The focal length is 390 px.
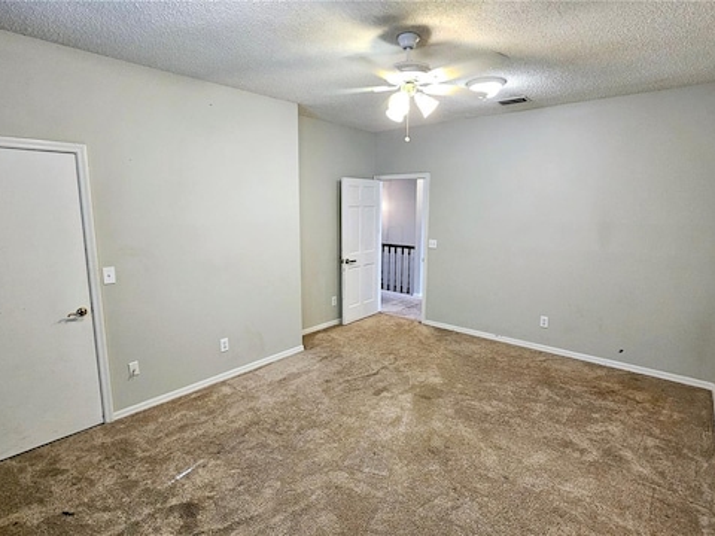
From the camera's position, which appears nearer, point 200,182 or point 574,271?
point 200,182

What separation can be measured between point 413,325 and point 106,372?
3.70 metres

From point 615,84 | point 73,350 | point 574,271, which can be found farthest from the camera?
point 574,271

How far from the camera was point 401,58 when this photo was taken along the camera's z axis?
279cm

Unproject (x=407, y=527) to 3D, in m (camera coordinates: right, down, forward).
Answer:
(0.26, 1.37, 2.03)

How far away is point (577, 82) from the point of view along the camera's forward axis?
10.9ft

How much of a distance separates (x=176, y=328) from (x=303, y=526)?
204 centimetres

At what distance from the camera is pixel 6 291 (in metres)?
2.51

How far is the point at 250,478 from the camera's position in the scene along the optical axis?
2.41m

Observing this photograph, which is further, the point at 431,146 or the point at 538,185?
the point at 431,146

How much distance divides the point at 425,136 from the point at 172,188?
11.0 feet

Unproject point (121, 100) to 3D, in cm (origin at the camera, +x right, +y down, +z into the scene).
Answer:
(-176, -125, 289)

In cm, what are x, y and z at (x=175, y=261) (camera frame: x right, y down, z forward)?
(-157, -6, 332)

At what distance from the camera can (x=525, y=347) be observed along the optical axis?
4.60m

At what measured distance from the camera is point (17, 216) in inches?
98.9

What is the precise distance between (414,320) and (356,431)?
2957 millimetres

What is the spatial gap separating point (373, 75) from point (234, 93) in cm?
133

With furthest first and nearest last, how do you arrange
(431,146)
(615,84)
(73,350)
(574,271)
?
(431,146)
(574,271)
(615,84)
(73,350)

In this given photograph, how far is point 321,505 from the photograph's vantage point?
219cm

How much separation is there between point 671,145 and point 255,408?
4.41m

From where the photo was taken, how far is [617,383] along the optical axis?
3670 mm

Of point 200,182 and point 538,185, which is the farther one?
point 538,185

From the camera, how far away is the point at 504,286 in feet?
15.6
